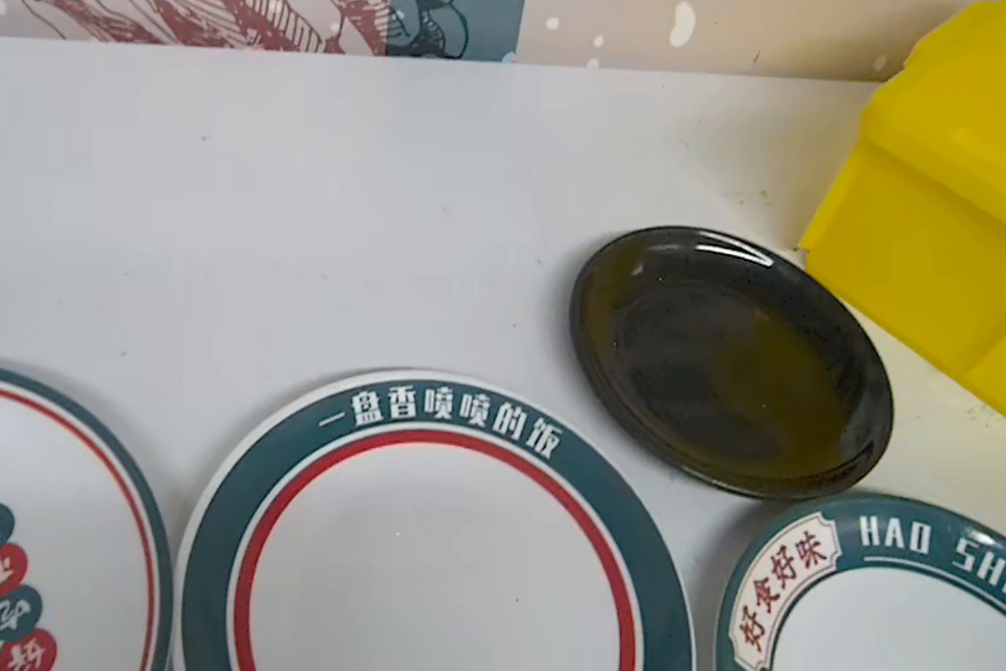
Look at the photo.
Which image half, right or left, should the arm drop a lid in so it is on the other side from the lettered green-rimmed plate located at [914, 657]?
left
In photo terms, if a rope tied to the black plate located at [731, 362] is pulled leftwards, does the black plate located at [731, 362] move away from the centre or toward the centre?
toward the centre
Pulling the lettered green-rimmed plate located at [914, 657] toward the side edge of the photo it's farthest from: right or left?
left
